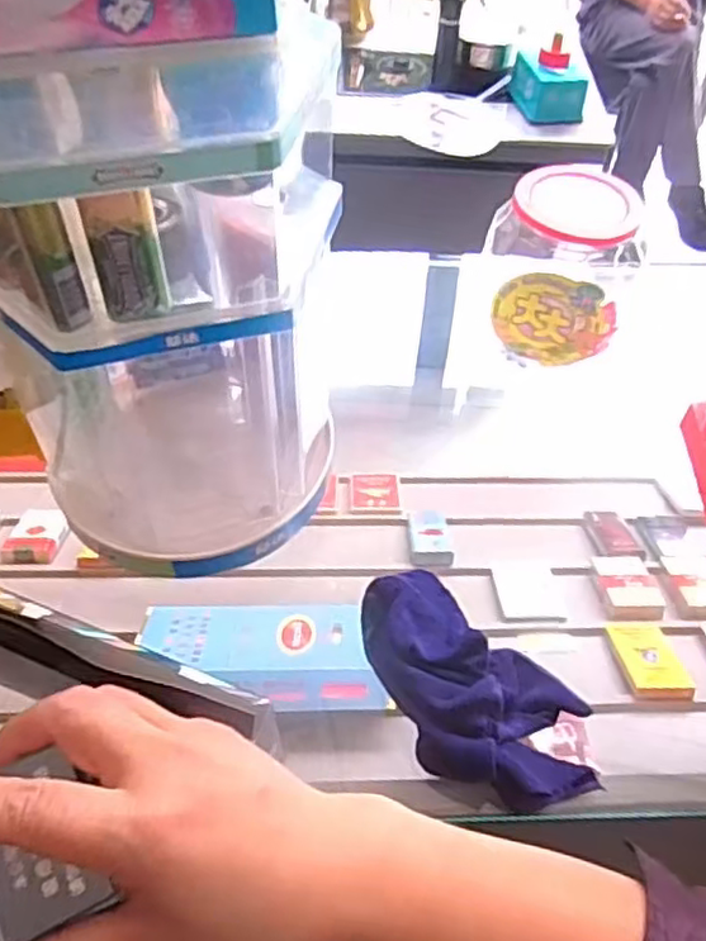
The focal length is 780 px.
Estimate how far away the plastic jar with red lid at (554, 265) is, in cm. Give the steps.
Endpoints: (563, 164), (563, 367)
Actual size ≈ 17.0 cm
Size in pixels = 367 − 164 = 203 px
Depth = focal length × actual size ÷ size in pixels = 780 × 17.0 ÷ 203 = 65.3 cm
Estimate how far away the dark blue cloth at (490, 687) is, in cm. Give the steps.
Endpoints: (365, 591), (600, 787)
Actual size ≈ 19.2 cm
Size in pixels = √((600 − 365)² + (787 − 591)²) = 306 px
Depth = focal length × actual size ÷ size in pixels = 780 × 19.2 ÷ 306 = 48.9 cm
